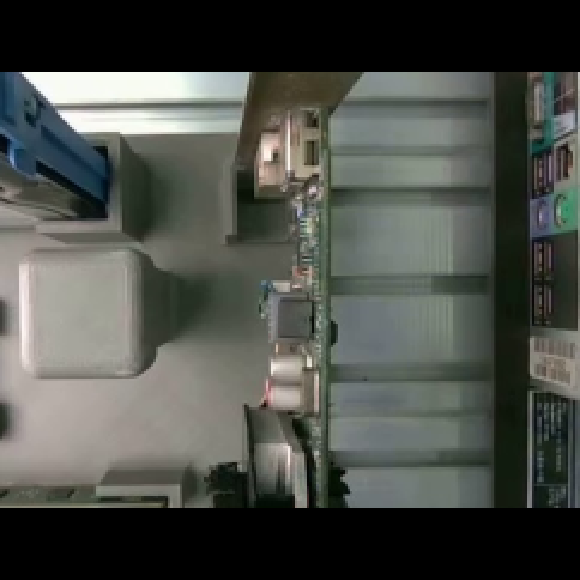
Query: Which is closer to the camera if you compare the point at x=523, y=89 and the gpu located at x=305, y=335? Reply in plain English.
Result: Of the gpu located at x=305, y=335 and the point at x=523, y=89, the one nearer the lens is the gpu located at x=305, y=335.
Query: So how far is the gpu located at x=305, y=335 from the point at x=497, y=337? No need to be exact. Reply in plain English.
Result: The distance from the gpu located at x=305, y=335 to the point at x=497, y=337 is 155mm.
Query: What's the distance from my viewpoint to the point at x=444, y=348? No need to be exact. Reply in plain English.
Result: From where the picture was taken, the point at x=444, y=348 is about 286mm away.
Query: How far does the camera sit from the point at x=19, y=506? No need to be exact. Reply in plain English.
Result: Seen from the camera, the point at x=19, y=506 lies at a depth of 241mm.
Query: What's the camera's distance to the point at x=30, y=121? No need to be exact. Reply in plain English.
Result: The distance from the camera to the point at x=30, y=121 is 147mm.
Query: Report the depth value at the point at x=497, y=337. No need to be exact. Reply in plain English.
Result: Looking through the camera, the point at x=497, y=337 is about 272mm away.
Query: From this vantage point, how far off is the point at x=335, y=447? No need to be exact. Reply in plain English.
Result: From the look of it, the point at x=335, y=447 is 284mm from the camera.
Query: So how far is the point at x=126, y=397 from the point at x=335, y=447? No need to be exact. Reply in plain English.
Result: Taking depth into account, the point at x=126, y=397 and the point at x=335, y=447 are 98mm apart.
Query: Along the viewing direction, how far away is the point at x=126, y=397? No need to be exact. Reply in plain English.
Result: The z-distance from the camera to the point at x=126, y=397 is 271mm.
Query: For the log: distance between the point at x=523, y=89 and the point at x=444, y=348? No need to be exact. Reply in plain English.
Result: The point at x=523, y=89 and the point at x=444, y=348 are 116mm apart.
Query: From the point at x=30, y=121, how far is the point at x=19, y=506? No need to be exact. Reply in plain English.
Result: From the point at x=30, y=121 to the point at x=19, y=506 it is 167mm.
